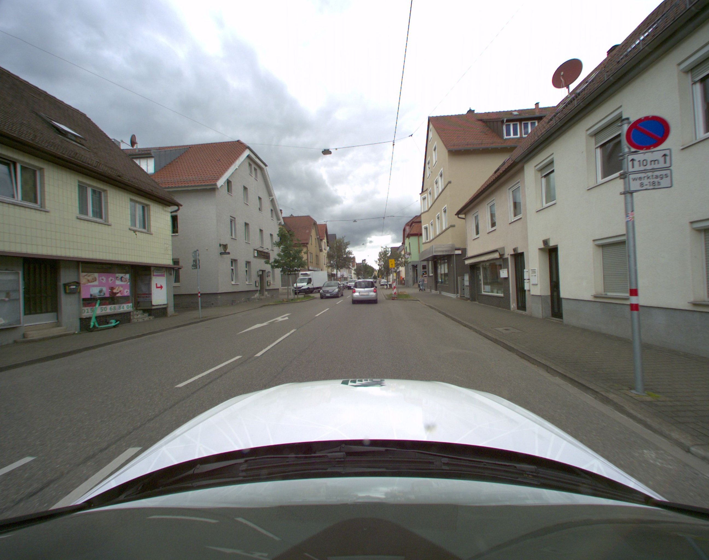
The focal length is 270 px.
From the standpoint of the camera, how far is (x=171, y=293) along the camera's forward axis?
13822 millimetres

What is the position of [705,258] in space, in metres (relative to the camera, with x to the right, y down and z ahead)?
(5.47, -0.30, 4.20)

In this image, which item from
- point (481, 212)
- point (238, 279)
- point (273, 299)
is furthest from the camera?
point (273, 299)

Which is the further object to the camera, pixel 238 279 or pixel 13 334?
pixel 238 279

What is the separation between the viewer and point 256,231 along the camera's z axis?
23562 millimetres

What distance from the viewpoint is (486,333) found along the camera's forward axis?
686 cm

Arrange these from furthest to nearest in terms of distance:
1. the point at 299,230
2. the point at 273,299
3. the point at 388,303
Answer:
the point at 299,230, the point at 273,299, the point at 388,303

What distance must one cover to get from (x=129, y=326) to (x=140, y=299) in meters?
3.05

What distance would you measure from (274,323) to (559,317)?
928cm

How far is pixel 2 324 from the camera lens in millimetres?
7339

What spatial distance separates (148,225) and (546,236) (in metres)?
16.3

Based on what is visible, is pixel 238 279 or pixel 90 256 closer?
pixel 90 256

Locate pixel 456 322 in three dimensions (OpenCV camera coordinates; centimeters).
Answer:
(326, 148, 895)

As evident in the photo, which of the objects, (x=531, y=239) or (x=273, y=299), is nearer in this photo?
(x=531, y=239)

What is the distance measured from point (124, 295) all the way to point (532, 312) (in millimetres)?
16496

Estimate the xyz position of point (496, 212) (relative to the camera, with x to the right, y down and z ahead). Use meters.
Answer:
(5.85, -2.76, 11.35)

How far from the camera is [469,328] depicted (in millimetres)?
8029

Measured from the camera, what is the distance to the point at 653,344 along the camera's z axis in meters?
4.88

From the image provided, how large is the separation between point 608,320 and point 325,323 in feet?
24.4

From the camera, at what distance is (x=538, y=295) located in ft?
27.7

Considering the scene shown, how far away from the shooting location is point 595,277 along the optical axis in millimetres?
6226

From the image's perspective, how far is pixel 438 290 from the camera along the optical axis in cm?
2275

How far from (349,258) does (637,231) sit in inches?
1636
